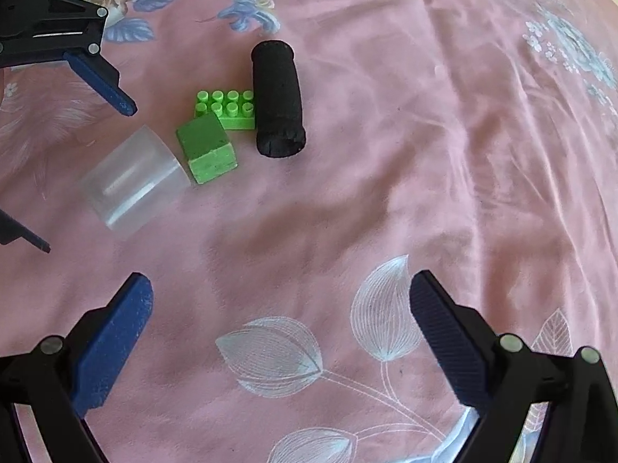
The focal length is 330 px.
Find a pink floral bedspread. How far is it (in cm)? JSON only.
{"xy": [501, 137], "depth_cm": 24.1}
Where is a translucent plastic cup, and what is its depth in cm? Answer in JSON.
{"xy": [139, 178], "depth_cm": 16.9}
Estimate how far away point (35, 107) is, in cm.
22.8
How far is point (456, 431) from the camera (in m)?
0.136
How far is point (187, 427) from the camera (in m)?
0.138
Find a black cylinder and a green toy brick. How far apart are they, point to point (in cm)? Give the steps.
Black cylinder: at (282, 137), depth ≈ 20.0 cm
Green toy brick: at (208, 149), depth ≈ 19.5 cm
Gap across the image ≈ 4.6 cm
Depth gap = 20.0 − 19.5 = 0.5 cm
Straight-line distance = √(gap across the image² + depth gap²) = √(4.6² + 0.5²) = 4.6 cm
